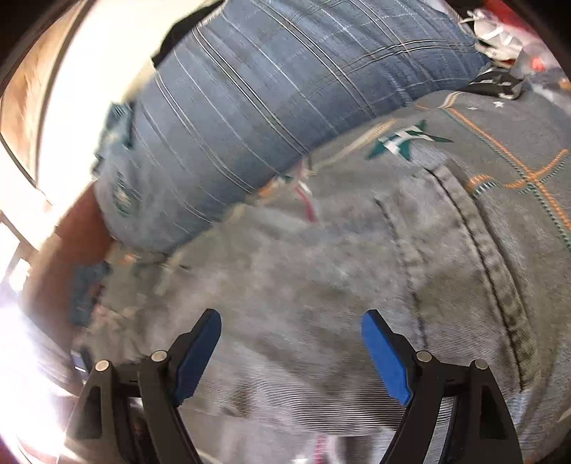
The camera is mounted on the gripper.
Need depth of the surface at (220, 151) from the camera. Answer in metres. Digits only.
0.421

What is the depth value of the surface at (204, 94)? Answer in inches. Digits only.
13.6

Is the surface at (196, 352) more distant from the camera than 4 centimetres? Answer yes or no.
yes

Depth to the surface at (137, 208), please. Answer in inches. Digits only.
22.5

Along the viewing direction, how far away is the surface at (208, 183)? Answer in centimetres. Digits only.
47.0

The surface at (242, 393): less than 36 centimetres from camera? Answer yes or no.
yes

